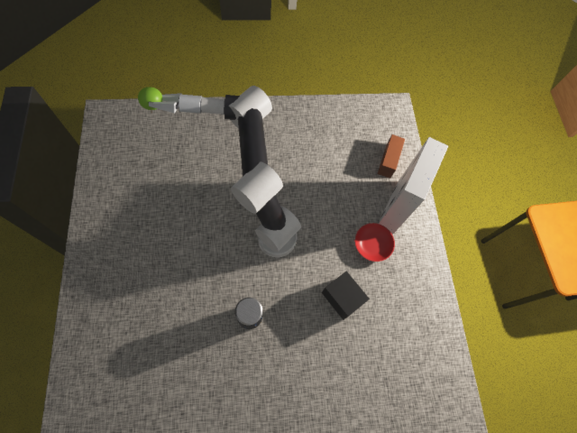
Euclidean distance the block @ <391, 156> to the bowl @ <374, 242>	0.3 metres.
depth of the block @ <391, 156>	1.3 metres.
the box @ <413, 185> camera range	1.1 metres.
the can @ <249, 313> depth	1.1 metres.
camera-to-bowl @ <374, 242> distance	1.3 metres.
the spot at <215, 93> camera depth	2.6 metres.
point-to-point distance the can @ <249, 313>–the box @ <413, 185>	0.6 metres.
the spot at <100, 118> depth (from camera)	1.4 metres.
